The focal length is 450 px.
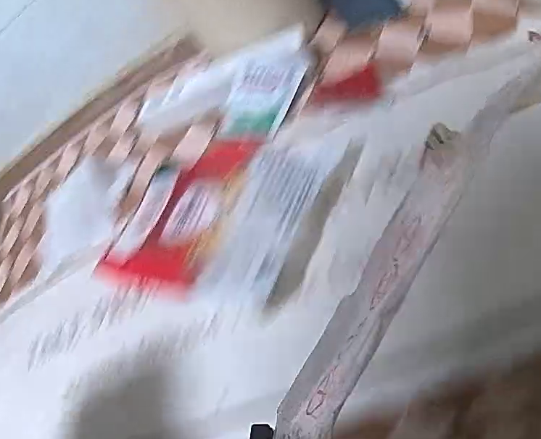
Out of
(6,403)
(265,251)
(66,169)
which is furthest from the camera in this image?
(66,169)

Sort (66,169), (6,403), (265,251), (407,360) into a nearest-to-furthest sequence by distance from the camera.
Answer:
1. (407,360)
2. (265,251)
3. (6,403)
4. (66,169)

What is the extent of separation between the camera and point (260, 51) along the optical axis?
464 millimetres

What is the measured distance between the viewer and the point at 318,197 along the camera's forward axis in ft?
1.091

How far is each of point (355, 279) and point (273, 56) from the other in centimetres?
28.3

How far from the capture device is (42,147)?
69.7cm

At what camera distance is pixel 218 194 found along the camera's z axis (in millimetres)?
393

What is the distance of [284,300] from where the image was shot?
0.293 m

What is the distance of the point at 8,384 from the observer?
40.7 cm

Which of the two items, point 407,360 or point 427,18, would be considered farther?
point 427,18

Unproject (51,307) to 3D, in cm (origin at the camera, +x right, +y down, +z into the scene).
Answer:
(-23.9, 8.5, 43.8)

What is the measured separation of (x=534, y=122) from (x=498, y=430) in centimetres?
22.4

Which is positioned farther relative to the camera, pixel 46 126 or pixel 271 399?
pixel 46 126

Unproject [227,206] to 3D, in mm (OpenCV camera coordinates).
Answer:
(-36, -11, 376)

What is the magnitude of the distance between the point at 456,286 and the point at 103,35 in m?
0.600

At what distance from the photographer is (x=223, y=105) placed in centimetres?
48.3

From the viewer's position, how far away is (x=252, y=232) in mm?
345

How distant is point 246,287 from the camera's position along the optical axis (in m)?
0.316

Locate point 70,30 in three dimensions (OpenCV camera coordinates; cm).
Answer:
(-29.0, -30.0, 58.3)

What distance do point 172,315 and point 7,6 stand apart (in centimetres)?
54.1

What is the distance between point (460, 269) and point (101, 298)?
1.026 feet

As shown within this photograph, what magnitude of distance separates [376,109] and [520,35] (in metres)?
0.160

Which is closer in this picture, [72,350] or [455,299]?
[455,299]
